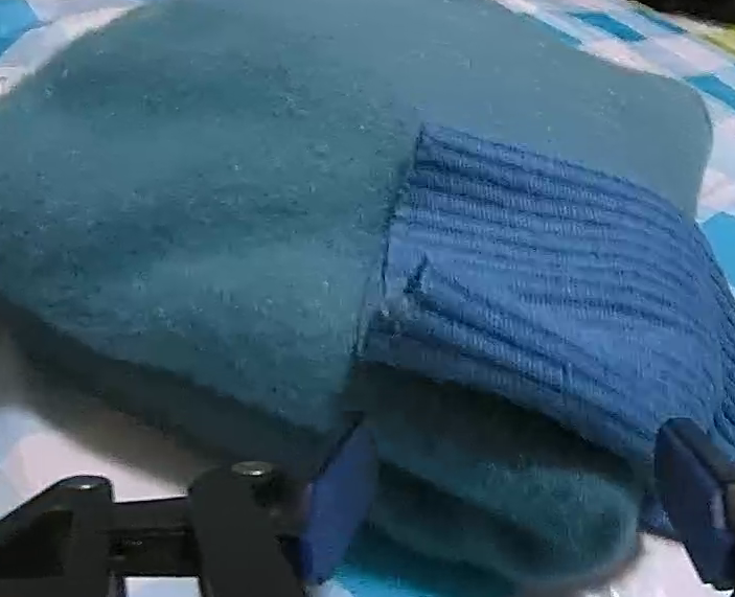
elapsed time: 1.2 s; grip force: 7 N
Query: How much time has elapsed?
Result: 1.2 s
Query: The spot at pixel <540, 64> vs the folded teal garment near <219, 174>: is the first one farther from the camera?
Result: yes
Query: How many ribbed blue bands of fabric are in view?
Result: There is one ribbed blue band.
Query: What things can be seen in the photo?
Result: Folded fabric, a checked cloth and gripper jaws.
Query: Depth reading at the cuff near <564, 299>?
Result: 17.9 cm
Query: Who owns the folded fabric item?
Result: The photo can't show who owns it.
